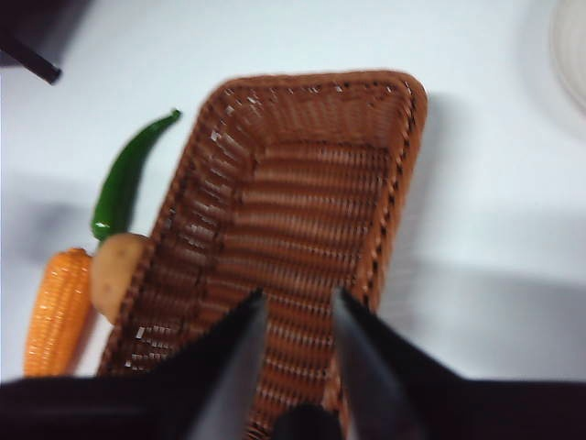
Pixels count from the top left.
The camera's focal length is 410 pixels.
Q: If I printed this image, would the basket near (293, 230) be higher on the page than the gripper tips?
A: yes
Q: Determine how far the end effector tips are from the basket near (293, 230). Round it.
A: 23cm
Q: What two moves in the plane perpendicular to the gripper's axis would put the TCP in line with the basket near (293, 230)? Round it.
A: 1cm left, 6cm down
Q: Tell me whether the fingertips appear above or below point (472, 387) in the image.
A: above
